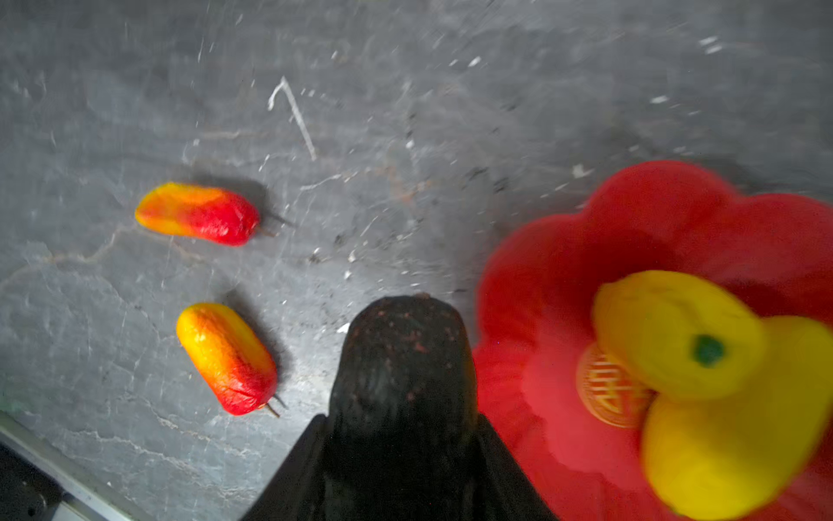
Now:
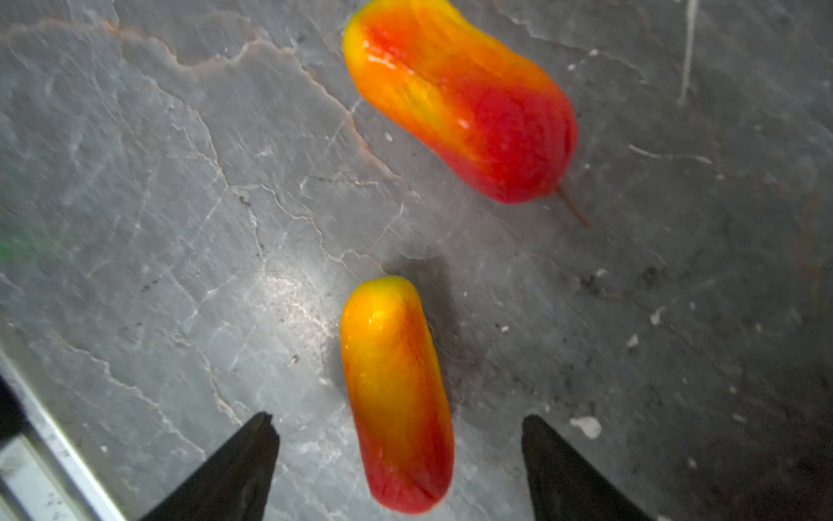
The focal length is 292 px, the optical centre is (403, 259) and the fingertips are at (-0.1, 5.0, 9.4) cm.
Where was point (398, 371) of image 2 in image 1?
[208, 343]
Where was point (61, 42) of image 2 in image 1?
[27, 277]
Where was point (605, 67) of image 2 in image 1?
[275, 161]
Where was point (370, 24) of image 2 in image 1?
[142, 209]
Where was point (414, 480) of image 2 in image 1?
[235, 389]
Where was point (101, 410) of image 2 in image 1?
[101, 461]
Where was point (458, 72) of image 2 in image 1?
[181, 209]
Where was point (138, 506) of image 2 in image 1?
[139, 509]
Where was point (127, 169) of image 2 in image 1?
[76, 322]
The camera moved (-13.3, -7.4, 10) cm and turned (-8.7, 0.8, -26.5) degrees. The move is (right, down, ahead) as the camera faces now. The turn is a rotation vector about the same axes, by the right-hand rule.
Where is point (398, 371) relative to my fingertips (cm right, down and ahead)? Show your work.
Match in image 1: (208, 343)
Lens distortion: small
With the camera's turn undone = (208, 343) rotated by (8.7, -0.8, 26.5) degrees = (197, 203)
Parallax in x = 197 - 398 = -201 px
Pixels from centre = 197 - 403 = -206 px
Depth = (focal length · move right - pixels from centre · move ahead) / parallax = (292 · (-13.3) - (-206) · 10) / (-201) = (-3883.6 - (-2060)) / (-201) = -1823.6 / (-201) = 9.1 cm
Right of the camera ≈ -0.2 cm
Down from the camera ≈ 3.2 cm
Offset = (right, down, depth) - fingertips = (-0.2, 3.2, 9.1) - (-0.1, 5.0, 9.4) = (-0.1, -1.8, -0.3) cm
If I closed now, would that point be between the fingertips? maybe
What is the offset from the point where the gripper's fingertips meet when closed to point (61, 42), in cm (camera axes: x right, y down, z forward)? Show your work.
Match in image 1: (27, 277)
Lens distortion: small
With the camera's turn undone = (27, 277) rotated by (8.7, -0.8, 26.5) degrees = (41, 51)
Parallax in x = 41 - 61 = -20 px
Pixels from centre = 41 - 403 = -362 px
Depth = (focal length · move right - pixels from centre · move ahead) / parallax = (292 · (-13.3) - (-362) · 10) / (-20) = (-3883.6 - (-3620)) / (-20) = -263.6 / (-20) = 13.2 cm
Right of the camera ≈ -15.5 cm
Down from the camera ≈ -9.2 cm
Offset = (right, down, depth) - fingertips = (-15.5, -9.2, 13.2) - (-0.1, 5.0, 9.4) = (-15.4, -14.2, 3.8) cm
If I closed now, would that point be between the fingertips? no
